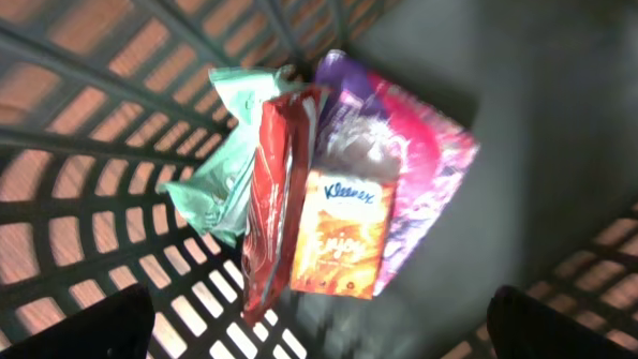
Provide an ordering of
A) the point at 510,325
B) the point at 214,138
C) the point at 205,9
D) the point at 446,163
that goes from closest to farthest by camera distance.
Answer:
the point at 510,325
the point at 205,9
the point at 446,163
the point at 214,138

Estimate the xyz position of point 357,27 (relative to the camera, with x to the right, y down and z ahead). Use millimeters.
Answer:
(29, -115, 263)

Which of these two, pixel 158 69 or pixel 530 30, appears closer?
pixel 158 69

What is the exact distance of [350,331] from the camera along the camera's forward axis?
28.7 centimetres

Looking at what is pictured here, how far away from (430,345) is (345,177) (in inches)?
6.63

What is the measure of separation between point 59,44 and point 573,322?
0.525 feet

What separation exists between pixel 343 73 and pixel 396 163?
0.070 m

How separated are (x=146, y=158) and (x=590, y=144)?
1.040 ft

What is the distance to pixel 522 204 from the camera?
271 mm

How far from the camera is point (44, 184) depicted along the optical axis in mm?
151

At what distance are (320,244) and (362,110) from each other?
90 mm

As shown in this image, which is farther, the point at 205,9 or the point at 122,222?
the point at 122,222

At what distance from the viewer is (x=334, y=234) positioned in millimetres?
201

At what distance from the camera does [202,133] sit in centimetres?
22.4

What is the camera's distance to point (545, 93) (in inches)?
10.65

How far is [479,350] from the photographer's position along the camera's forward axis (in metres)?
0.251

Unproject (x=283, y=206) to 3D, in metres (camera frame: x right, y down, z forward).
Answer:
(-0.020, 0.015, 0.196)

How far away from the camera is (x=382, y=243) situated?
8.31 inches

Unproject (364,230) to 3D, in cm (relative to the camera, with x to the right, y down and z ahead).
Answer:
(2.7, 3.0, 20.5)

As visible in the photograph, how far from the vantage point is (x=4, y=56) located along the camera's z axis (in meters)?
0.102

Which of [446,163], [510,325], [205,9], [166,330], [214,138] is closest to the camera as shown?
[510,325]

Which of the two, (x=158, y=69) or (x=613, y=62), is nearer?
(x=158, y=69)

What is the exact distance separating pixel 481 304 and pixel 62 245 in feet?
0.917
